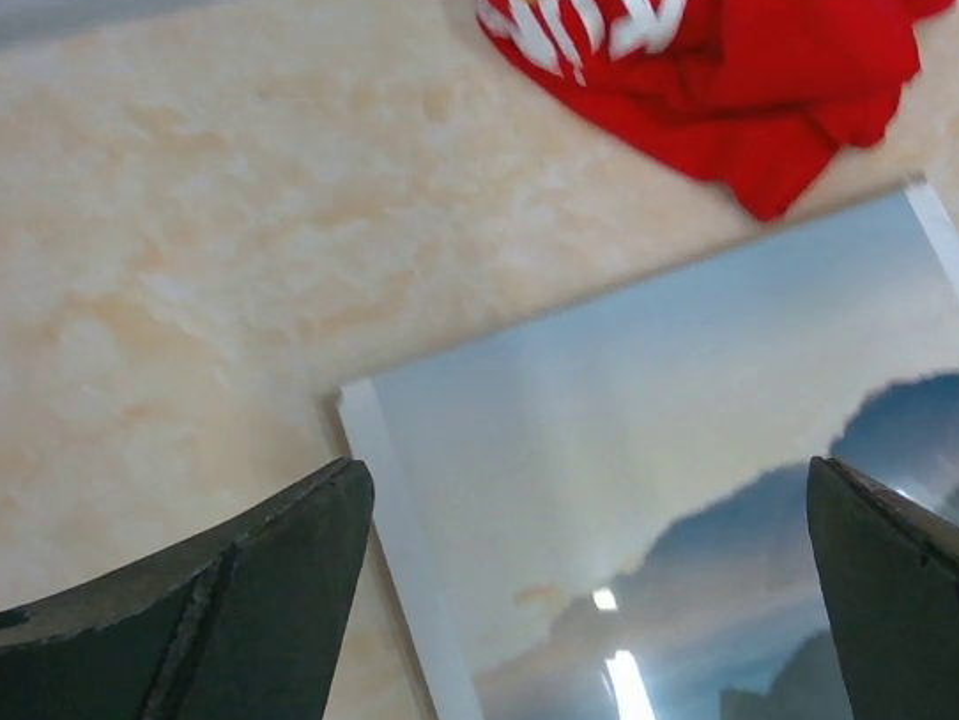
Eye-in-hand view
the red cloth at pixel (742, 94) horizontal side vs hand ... right
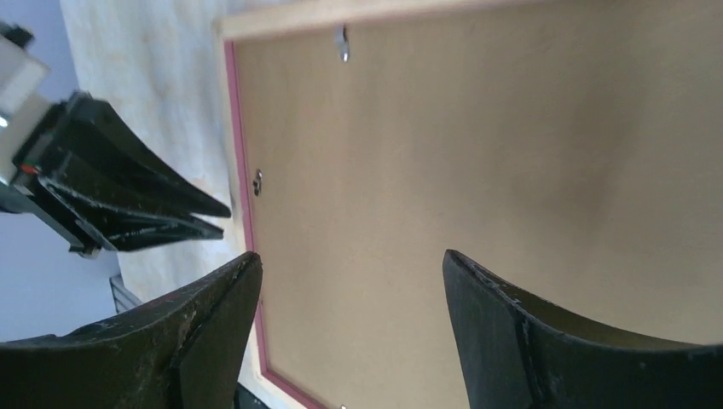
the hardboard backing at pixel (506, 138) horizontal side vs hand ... right
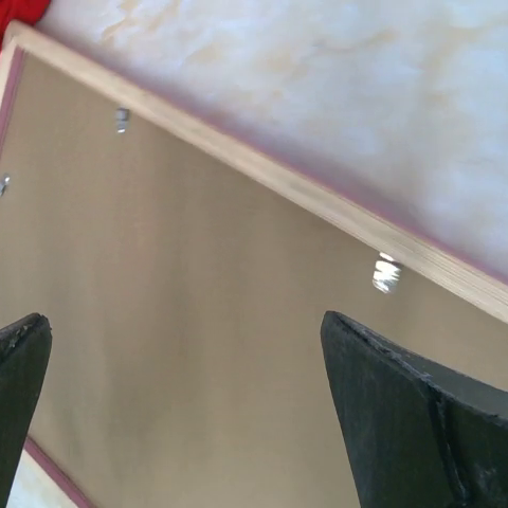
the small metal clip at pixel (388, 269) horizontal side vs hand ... right
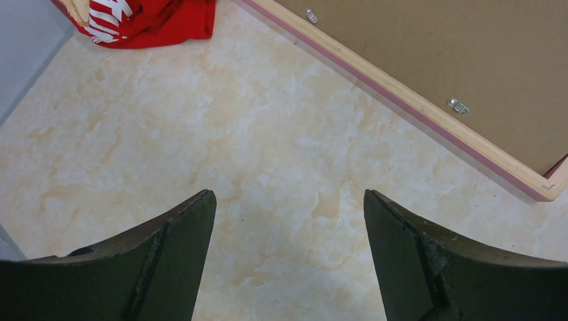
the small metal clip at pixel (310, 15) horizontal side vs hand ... right
